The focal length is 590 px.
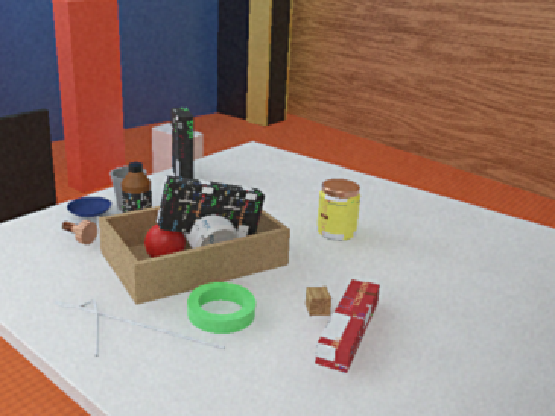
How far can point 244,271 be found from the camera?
1.063m

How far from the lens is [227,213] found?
41.78 inches

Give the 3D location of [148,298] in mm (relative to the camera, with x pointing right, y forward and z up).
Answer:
(-215, 972, -151)

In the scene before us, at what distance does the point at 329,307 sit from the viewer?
96.7 cm

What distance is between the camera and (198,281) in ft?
3.333

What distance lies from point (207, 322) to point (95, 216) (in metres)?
0.471

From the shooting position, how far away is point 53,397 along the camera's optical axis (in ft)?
5.549

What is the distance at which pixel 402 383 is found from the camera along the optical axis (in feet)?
2.750

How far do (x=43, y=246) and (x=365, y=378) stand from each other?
664 millimetres

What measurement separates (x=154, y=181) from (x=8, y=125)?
1255mm

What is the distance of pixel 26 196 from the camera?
2.542m

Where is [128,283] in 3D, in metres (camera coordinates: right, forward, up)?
(-0.252, 0.982, -0.127)

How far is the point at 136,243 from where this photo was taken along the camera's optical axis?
3.738 feet

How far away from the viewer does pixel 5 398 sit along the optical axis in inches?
65.76

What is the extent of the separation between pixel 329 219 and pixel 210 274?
29.5 cm

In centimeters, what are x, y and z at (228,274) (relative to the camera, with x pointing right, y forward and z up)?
(-8.7, 104.6, -11.7)
